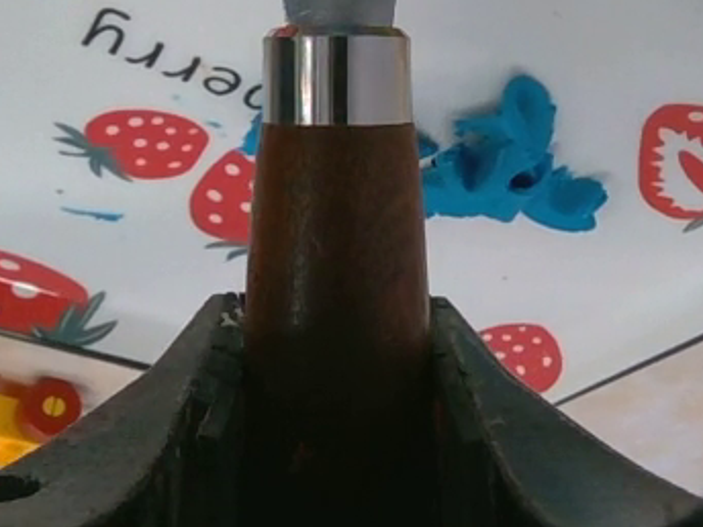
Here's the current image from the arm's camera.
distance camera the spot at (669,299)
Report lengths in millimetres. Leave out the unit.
315
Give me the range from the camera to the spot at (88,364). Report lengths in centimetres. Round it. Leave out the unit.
39
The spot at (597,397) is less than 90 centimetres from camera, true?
Yes.
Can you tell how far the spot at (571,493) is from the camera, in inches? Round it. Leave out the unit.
3
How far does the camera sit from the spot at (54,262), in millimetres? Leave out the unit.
314
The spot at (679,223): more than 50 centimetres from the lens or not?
No.
